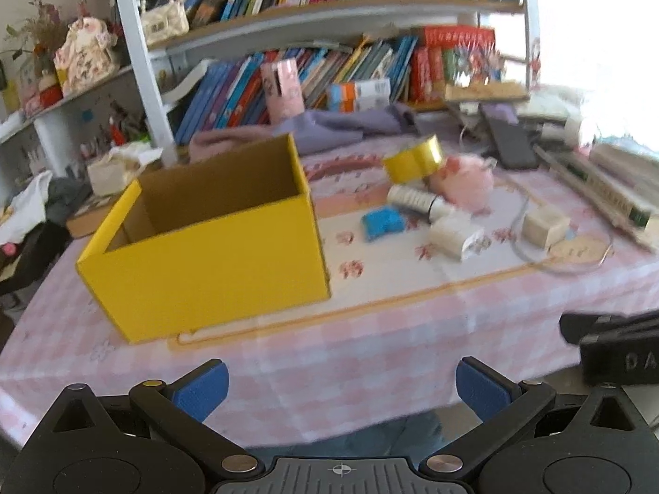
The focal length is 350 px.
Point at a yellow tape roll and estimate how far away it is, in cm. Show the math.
Location: (413, 163)
Edges: (409, 148), (422, 178)
Span in pixels = √((422 - 409)² + (178 - 148)²) = 33 px
Real span ≈ 4.4 cm
Depth = focal length × real span / span in pixels = 350 × 4.4 / 33 = 46.7 cm
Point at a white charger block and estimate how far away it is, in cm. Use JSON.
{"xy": [546, 225], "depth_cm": 35.9}
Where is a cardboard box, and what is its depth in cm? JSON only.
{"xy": [213, 242], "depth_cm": 28.8}
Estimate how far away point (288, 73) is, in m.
0.66
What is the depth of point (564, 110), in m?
0.57
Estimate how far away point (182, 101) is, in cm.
73.6
